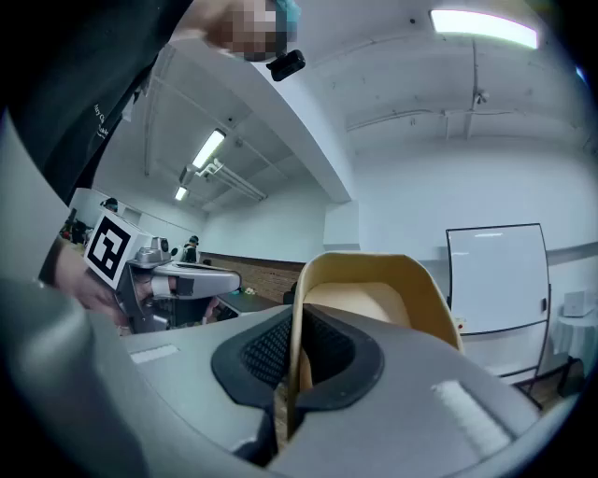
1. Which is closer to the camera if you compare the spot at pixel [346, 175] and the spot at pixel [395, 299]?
spot at pixel [395, 299]
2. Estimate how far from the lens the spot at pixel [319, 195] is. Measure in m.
2.12
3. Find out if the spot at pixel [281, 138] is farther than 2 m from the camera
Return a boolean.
False
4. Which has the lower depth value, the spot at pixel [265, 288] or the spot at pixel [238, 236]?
spot at pixel [265, 288]
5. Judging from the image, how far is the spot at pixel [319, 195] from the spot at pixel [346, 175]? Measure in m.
0.73
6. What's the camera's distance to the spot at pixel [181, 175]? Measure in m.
2.53
